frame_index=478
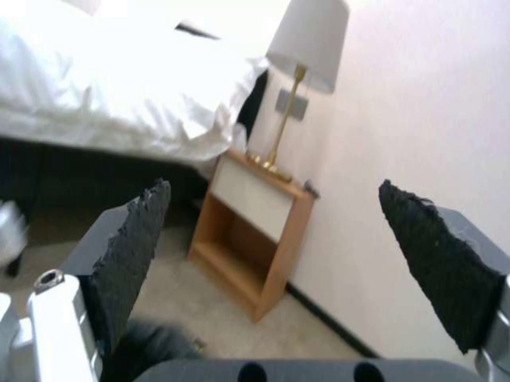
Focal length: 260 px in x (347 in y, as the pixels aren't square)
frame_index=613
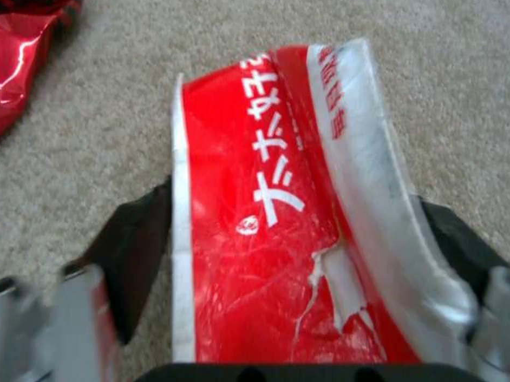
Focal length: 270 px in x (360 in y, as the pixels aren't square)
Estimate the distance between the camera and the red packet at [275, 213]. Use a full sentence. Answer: In this image, the depth of the red packet at [275, 213] is roughly 11.0 cm.
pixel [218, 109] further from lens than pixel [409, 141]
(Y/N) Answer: N
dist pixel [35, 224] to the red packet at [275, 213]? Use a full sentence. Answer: The 3D distance between pixel [35, 224] and the red packet at [275, 213] comes to 10.7 cm.
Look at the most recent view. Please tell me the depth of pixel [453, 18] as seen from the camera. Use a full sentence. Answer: The depth of pixel [453, 18] is 25.2 cm.
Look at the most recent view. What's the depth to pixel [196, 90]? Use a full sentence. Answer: Looking through the camera, pixel [196, 90] is about 13.7 cm away.
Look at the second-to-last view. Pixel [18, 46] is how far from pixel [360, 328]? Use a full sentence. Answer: The real-world distance between pixel [360, 328] and pixel [18, 46] is approximately 137.9 cm.
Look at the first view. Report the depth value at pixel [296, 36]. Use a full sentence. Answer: Relative to the camera, pixel [296, 36] sits at a depth of 99.1 cm.
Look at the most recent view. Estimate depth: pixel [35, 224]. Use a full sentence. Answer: In camera coordinates, pixel [35, 224] has a depth of 11.6 cm.
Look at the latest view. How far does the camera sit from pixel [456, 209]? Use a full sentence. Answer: The distance from the camera to pixel [456, 209] comes out to 14.8 cm.
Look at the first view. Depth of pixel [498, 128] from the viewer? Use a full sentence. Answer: Seen from the camera, pixel [498, 128] lies at a depth of 101.4 cm.
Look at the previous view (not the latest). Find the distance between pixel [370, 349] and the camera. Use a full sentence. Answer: Relative to the camera, pixel [370, 349] sits at a depth of 118.1 cm.
